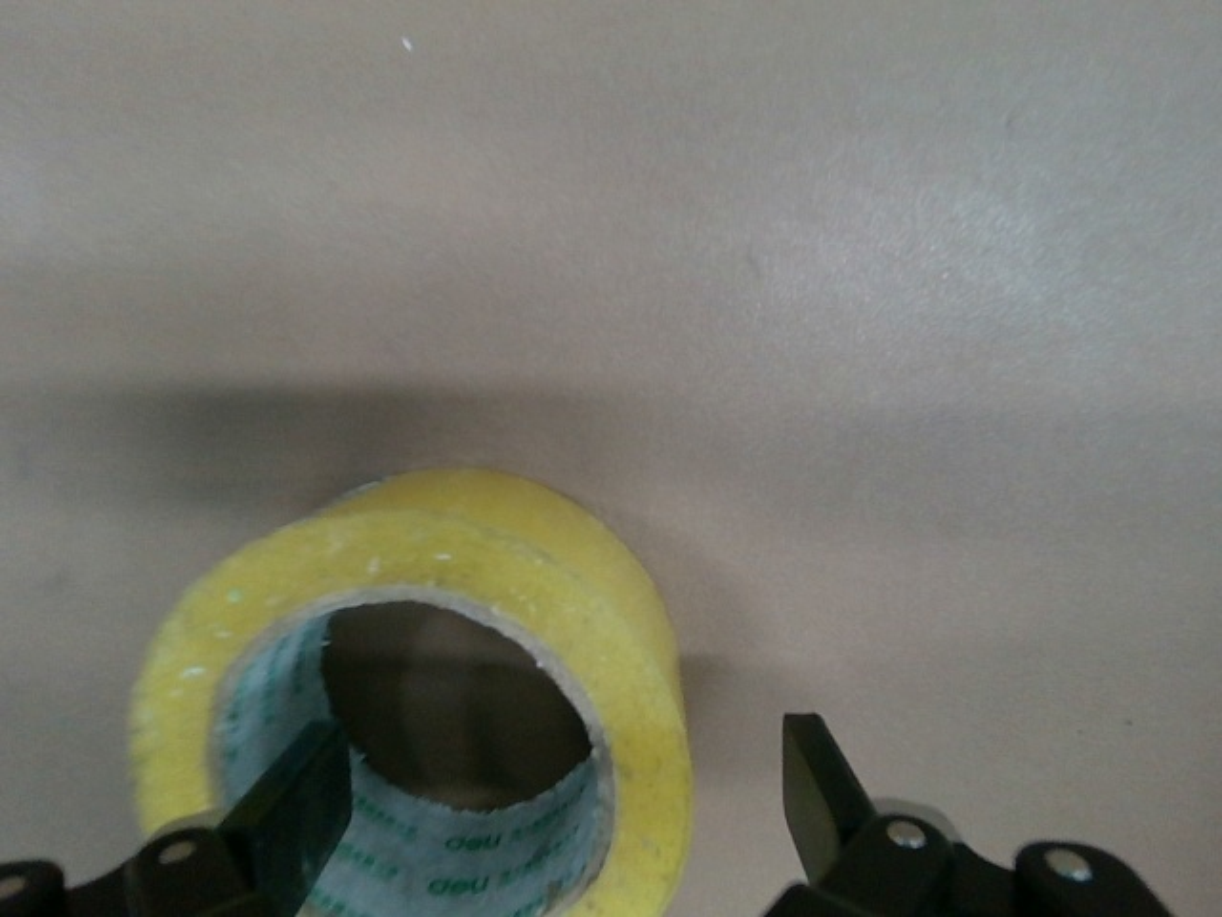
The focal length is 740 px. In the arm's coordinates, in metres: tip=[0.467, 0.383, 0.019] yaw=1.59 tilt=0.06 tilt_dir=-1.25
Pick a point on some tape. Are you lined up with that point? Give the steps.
Tape: pixel (489, 549)
Where the gripper would land: (576, 691)
Gap right in the image ~ -0.010 m
Gap up in the image ~ 0.048 m
Image right, in the arm's axes = (cos(yaw), sin(yaw)) = (cos(1.59), sin(1.59)) = (-0.019, 1.000)
Image up, in the arm's axes = (-sin(yaw), cos(yaw)) = (-1.000, -0.019)
Move = gap right * image right + gap up * image up = -0.010 * (-0.019, 1.000) + 0.048 * (-1.000, -0.019) = (-0.048, -0.011) m
Goal = tip + move = (0.467, 0.383) + (-0.048, -0.011) = (0.419, 0.372) m
Distance to move = sqrt((-0.048)**2 + (-0.011)**2) = 0.049 m
Lined up (within 0.02 m)? 0.049 >= 0.02, so no
